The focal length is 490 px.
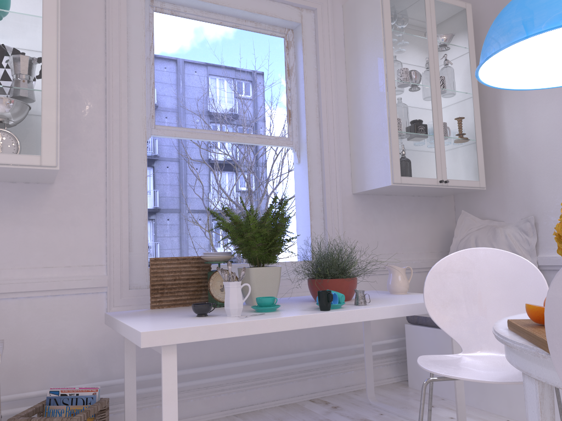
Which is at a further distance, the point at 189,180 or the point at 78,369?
the point at 189,180

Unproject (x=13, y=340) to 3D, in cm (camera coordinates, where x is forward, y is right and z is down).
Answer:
(223, -122, 60)

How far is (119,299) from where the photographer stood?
2.46 m

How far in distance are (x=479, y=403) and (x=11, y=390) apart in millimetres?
2301

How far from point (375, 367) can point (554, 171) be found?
5.43ft

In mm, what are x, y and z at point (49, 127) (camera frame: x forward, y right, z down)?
(2027, -964, -344)

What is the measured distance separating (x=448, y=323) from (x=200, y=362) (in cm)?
138

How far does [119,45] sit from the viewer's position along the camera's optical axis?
102 inches

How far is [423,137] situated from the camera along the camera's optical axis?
9.96ft

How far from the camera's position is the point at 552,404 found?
41.3 inches

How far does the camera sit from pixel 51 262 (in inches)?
92.0

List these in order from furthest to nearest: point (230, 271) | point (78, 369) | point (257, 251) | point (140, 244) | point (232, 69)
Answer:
point (232, 69)
point (140, 244)
point (78, 369)
point (257, 251)
point (230, 271)

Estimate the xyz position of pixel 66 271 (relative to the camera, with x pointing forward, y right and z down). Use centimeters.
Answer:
(236, -104, 30)

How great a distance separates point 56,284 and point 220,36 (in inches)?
69.2

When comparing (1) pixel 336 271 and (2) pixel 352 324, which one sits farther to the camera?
(2) pixel 352 324

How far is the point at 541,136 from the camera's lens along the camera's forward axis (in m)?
3.06

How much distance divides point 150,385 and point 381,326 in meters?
1.53

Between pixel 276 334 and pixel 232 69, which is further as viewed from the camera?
pixel 232 69

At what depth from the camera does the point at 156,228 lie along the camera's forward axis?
5.93m

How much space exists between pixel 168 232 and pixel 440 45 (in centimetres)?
395

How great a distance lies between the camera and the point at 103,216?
8.10 ft

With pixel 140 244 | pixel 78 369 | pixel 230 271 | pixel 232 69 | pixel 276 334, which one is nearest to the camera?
pixel 230 271

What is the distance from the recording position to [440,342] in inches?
110
